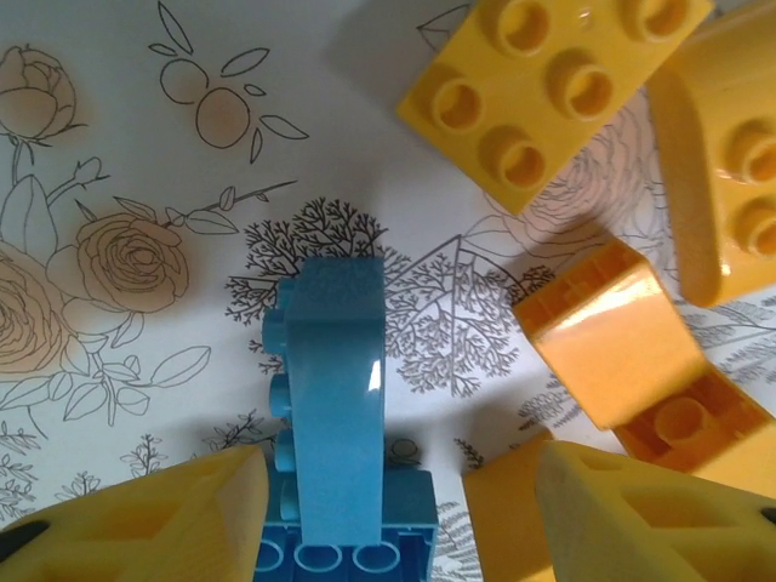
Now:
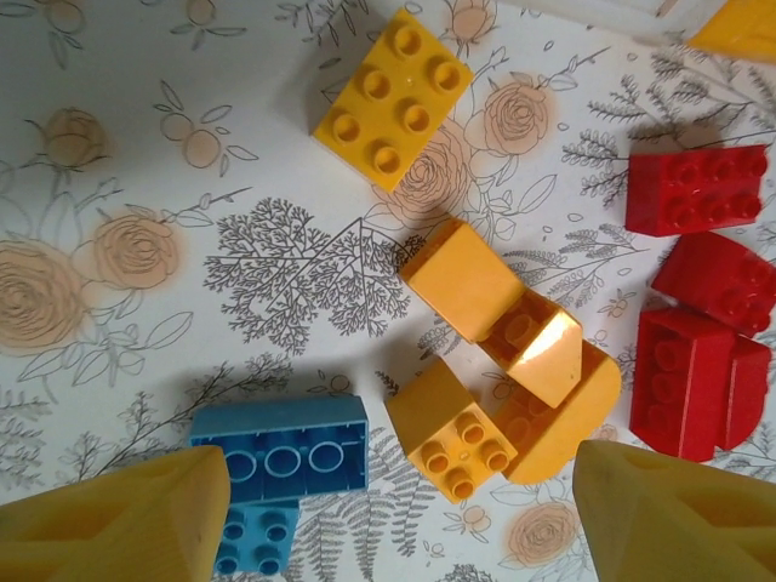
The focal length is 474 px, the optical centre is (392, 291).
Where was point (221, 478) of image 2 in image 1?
on the gripper
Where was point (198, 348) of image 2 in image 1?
[218, 391]
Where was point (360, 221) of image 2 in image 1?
[458, 240]
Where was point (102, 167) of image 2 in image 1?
[78, 141]
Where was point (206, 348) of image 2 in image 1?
[229, 392]
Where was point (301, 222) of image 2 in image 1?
[368, 237]
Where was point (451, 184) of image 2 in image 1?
[611, 192]
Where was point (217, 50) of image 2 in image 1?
out of view
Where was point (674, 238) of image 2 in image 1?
out of view
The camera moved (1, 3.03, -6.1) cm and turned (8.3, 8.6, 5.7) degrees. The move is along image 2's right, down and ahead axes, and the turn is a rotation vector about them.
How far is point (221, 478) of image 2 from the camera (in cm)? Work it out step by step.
In image 1: it moves with the camera, so can't triangulate
Depth by eye ≈ 9.1 cm
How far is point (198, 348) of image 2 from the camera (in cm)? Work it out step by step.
In image 1: (218, 391)
Lens distortion: small
With the camera's turn undone = (218, 391) rotated by (-8.3, -8.6, -5.7) degrees = (137, 499)
Disparity in y = 499 − 348 = 151 px
Pixels from centre = 499 − 291 = 208 px
Depth = (focal length × move down − pixels from centre × move ahead) ÷ disparity = (474 × 3.03 − 208 × (-6.1)) ÷ 151 = (1436.22 − (-1268.8)) ÷ 151 = 2705.02 ÷ 151 = 17.9 cm
